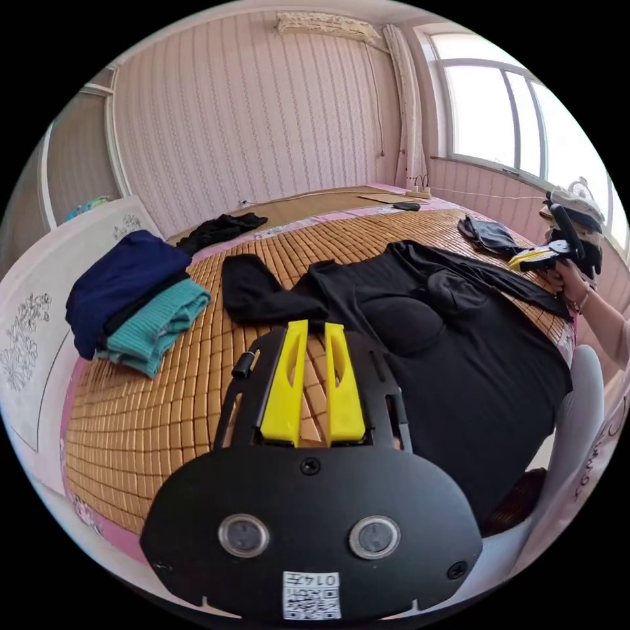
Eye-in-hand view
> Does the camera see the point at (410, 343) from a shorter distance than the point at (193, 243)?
yes
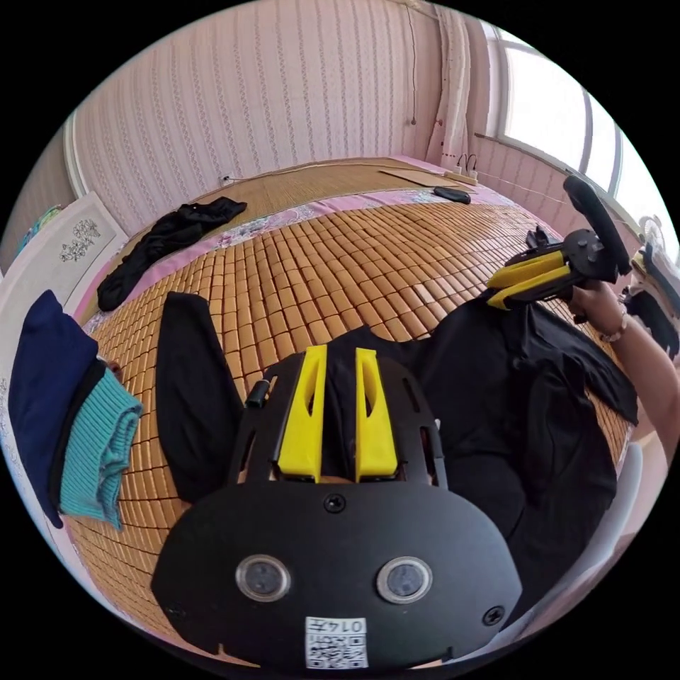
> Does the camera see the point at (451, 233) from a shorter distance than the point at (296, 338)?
no
